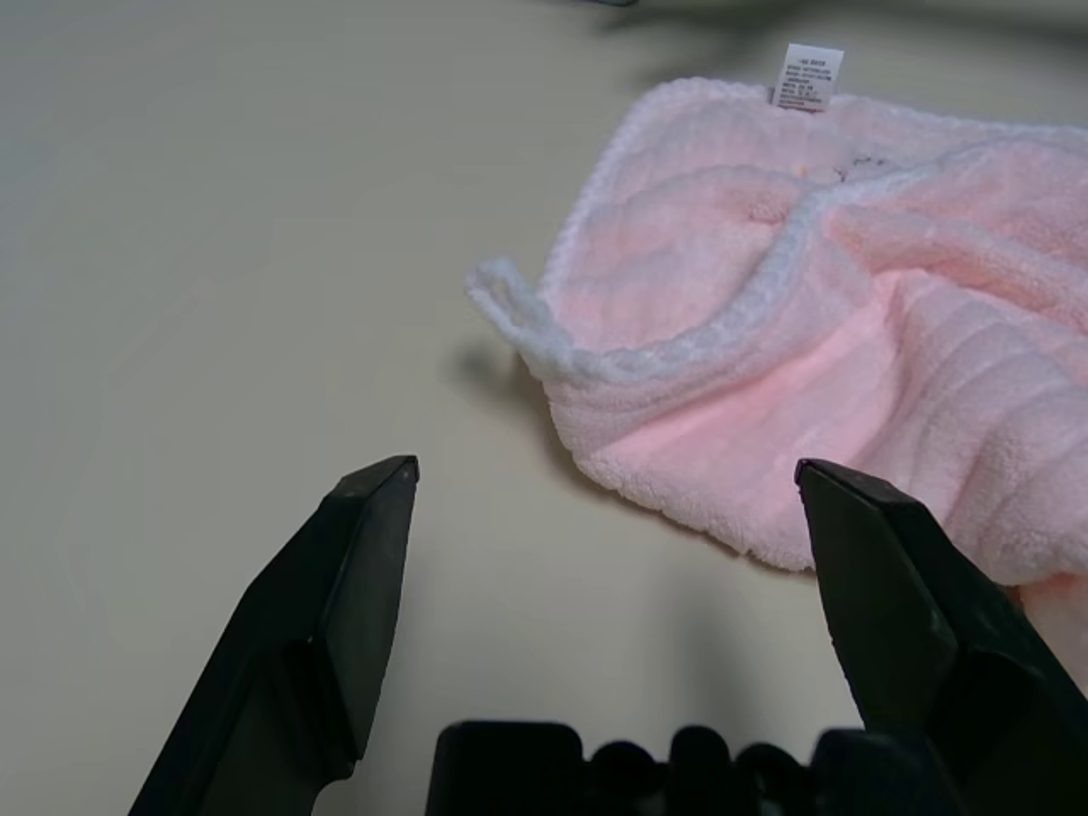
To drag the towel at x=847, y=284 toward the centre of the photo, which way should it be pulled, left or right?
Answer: left
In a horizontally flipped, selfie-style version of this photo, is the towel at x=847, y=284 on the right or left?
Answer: left
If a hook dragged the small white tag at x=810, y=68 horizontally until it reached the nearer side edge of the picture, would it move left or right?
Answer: right
